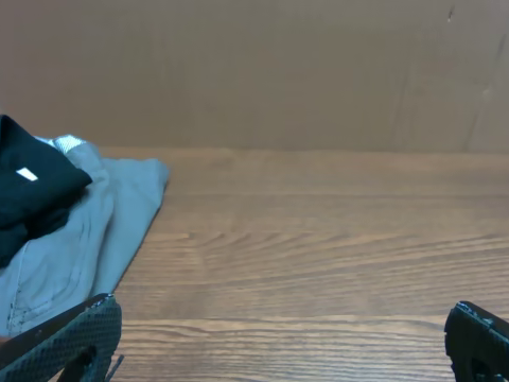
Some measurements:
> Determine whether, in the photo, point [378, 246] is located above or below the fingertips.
Above.
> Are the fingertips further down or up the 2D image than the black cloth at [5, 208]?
Down.
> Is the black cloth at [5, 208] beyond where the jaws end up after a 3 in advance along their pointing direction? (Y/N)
Y.
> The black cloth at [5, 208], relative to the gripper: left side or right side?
left
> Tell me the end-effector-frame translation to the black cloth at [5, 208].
Left: 9.2 in, down: 2.5 in, forward: 7.0 in.
